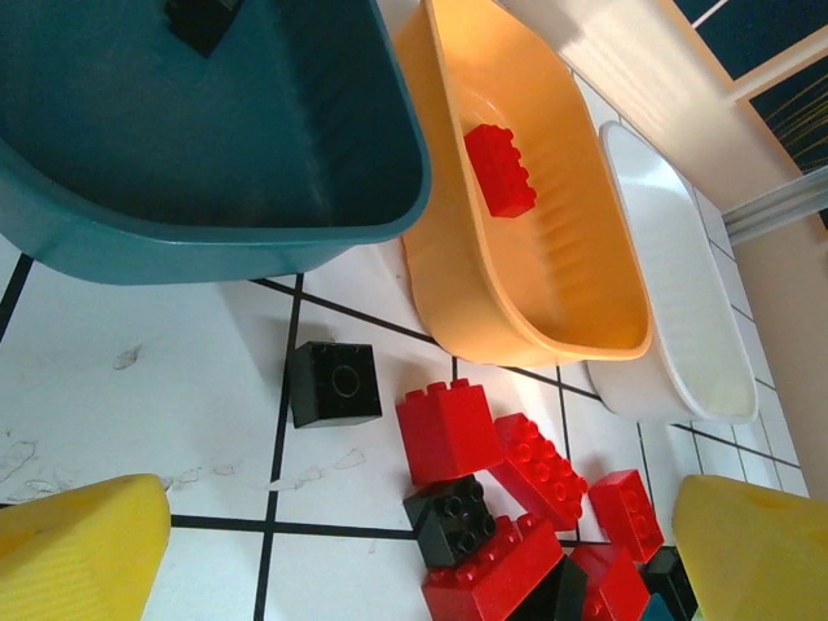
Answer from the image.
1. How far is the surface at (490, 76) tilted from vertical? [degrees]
~10°
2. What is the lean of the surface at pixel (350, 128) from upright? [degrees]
~7°
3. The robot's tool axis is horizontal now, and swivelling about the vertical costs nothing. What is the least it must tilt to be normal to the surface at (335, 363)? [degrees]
~89°
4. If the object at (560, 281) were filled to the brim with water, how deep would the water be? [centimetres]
~6.3 cm
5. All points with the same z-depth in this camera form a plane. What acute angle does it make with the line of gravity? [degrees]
~44°
